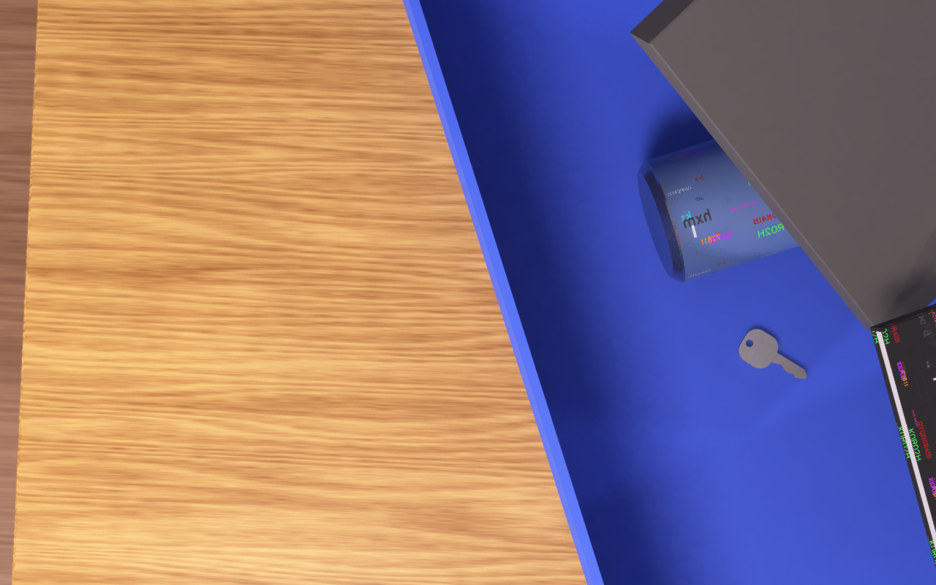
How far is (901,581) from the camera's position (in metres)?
0.85

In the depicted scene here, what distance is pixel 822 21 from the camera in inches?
28.14

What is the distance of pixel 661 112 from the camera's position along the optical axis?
2.792ft

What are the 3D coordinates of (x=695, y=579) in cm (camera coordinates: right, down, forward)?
(12.3, 15.4, 84.6)

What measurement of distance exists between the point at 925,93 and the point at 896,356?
125 mm

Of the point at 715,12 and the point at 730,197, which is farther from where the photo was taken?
the point at 730,197

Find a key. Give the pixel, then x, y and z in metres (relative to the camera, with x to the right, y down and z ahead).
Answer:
[765, 353], at (0.160, 0.033, 0.846)

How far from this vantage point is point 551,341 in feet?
2.79

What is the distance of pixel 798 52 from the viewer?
0.72 m

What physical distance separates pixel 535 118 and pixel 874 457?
0.849 feet

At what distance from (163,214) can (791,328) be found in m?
0.34

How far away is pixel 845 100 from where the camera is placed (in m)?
0.73

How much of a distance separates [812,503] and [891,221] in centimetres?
16.9

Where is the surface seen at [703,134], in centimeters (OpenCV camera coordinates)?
(12.8, -8.5, 85.1)

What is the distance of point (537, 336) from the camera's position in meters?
0.85

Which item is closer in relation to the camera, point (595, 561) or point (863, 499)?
point (595, 561)

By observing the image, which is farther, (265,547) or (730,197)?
(265,547)

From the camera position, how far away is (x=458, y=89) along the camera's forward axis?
0.85 m
